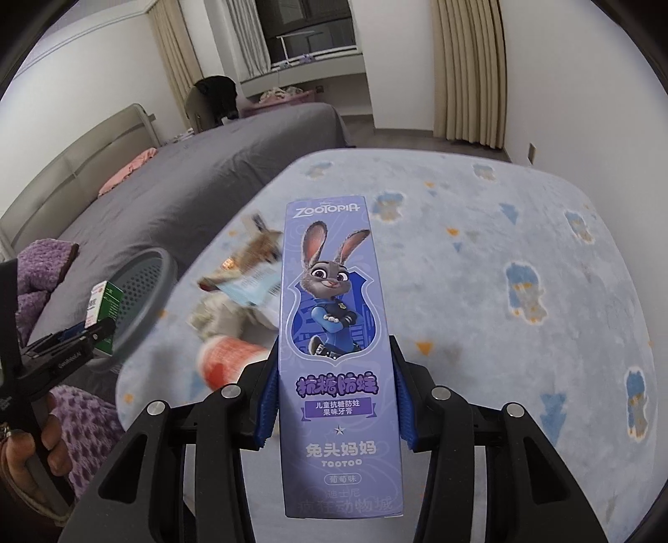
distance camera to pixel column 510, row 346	0.198 m
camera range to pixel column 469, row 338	0.215 m
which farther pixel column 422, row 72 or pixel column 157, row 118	pixel column 157, row 118
